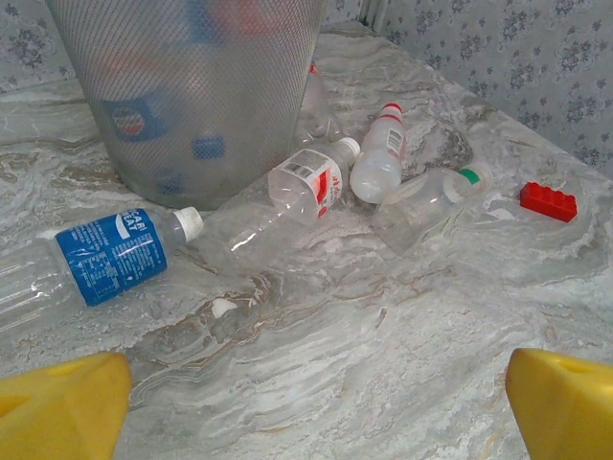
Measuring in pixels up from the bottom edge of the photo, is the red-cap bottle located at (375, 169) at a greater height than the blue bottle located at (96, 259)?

yes

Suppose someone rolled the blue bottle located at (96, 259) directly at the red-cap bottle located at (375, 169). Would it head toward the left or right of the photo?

right

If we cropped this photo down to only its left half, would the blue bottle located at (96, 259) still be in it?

yes

